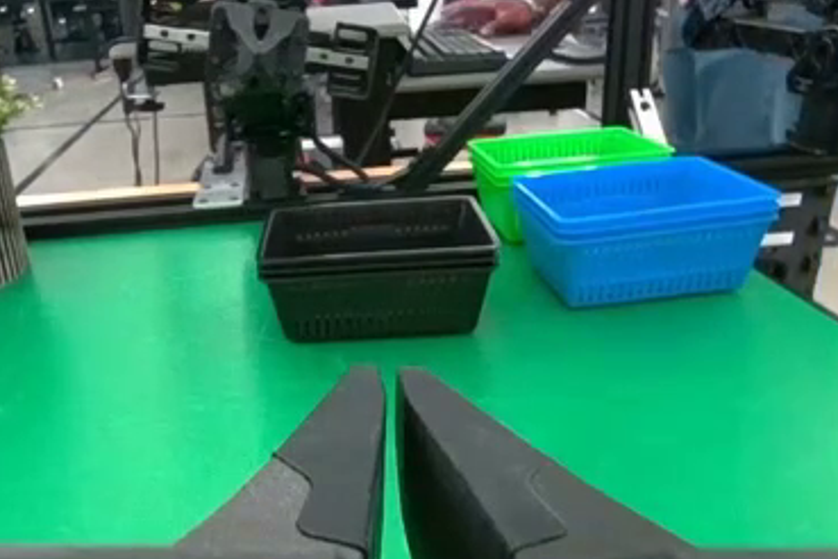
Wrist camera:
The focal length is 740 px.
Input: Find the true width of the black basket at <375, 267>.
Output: 14.7 cm
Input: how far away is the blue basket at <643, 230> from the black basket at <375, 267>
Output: 17.9 cm
